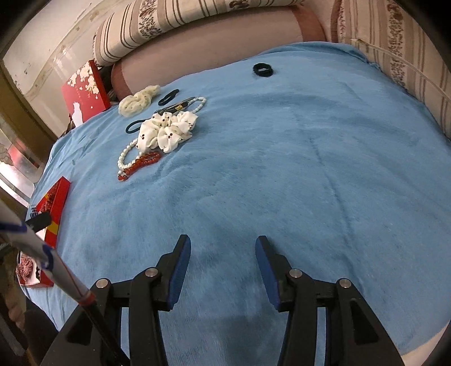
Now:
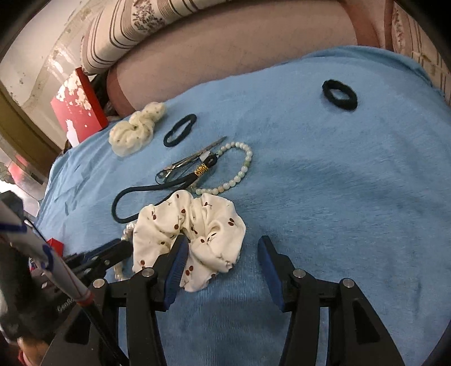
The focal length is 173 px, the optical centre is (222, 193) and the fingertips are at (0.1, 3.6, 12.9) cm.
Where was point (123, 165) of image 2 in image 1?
[128, 122]
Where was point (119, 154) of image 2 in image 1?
[126, 116]
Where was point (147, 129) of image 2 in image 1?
[147, 100]
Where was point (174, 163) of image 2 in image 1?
[165, 108]
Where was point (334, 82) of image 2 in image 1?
[262, 64]
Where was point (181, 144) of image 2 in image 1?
[170, 102]
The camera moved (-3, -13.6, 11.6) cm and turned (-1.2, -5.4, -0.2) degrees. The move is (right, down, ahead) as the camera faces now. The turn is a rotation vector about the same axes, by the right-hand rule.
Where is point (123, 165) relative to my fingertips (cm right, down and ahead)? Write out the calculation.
In image 1: (128, 122)
Lens distortion: too large to triangulate
Depth ≈ 24.6 cm
Right of the camera ≈ -16.2 cm
Down from the camera ≈ -4.6 cm
From the fingertips = (right, down, depth) − fingertips = (-16.2, -4.6, 24.6) − (0.1, 3.6, 12.9) = (-16.3, -8.2, 11.7) cm
Between the fingers? no
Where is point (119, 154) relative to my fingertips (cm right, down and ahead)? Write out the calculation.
In image 1: (126, 116)
Lens distortion: too large to triangulate
Depth ≈ 25.8 cm
Right of the camera ≈ -18.0 cm
Down from the camera ≈ -6.8 cm
From the fingertips = (right, down, depth) − fingertips = (-18.0, -6.8, 25.8) − (0.1, 3.6, 12.9) = (-18.1, -10.4, 12.9) cm
Between the fingers? no
